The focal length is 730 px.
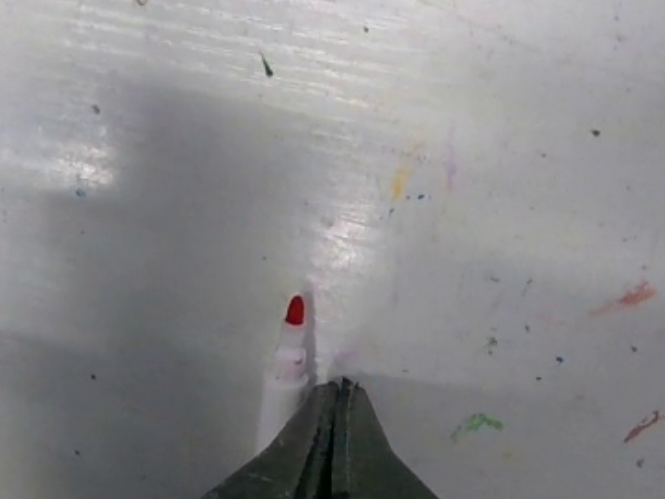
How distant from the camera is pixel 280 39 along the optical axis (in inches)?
5.15

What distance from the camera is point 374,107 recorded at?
13.0cm

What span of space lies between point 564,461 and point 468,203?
5.7cm

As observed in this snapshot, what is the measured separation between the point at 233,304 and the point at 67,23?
6.1 cm

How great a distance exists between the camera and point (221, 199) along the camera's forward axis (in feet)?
0.467

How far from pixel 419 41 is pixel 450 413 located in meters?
0.072

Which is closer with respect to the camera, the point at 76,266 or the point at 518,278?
the point at 518,278

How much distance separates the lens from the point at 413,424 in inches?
5.78

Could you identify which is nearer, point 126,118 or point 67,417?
point 126,118

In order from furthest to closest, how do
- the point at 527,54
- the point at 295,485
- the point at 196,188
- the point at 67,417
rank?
the point at 67,417 > the point at 196,188 > the point at 527,54 > the point at 295,485

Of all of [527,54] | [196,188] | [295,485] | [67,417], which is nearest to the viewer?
[295,485]

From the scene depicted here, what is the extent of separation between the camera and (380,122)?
13.1 centimetres

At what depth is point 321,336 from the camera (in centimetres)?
14.6

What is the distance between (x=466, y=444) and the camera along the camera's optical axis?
0.145m

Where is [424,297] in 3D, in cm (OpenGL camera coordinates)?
(1.8, -0.9, -13.8)

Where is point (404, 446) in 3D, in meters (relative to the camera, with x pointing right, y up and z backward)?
(0.015, -0.041, -0.149)

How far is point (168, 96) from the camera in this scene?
0.455 feet

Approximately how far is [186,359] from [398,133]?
66 mm

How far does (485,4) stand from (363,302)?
0.058 m

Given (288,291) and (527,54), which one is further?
(288,291)

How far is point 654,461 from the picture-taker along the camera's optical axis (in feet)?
0.450

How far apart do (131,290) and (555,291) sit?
0.086 meters

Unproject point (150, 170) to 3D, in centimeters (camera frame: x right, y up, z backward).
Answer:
(-3.5, 1.5, -14.4)
